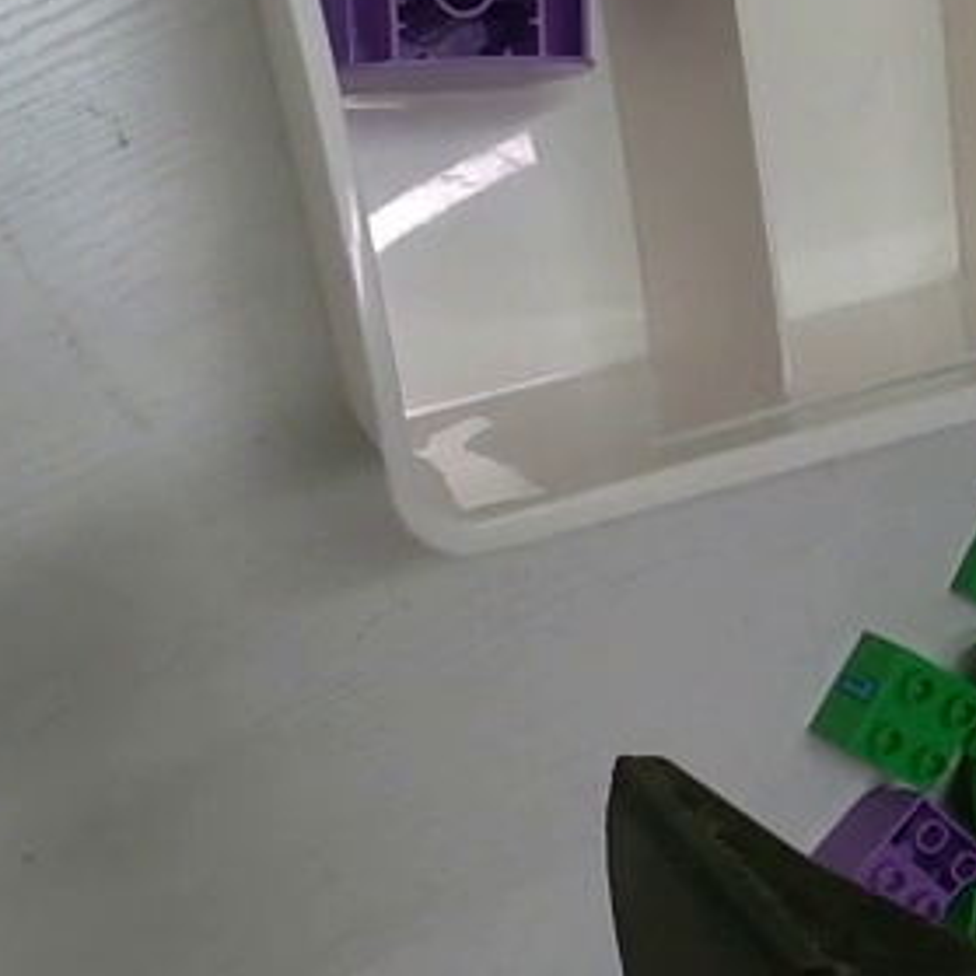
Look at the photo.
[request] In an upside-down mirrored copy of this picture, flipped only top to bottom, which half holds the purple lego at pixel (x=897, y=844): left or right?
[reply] right
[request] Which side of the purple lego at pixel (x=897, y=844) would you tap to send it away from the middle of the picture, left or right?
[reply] left
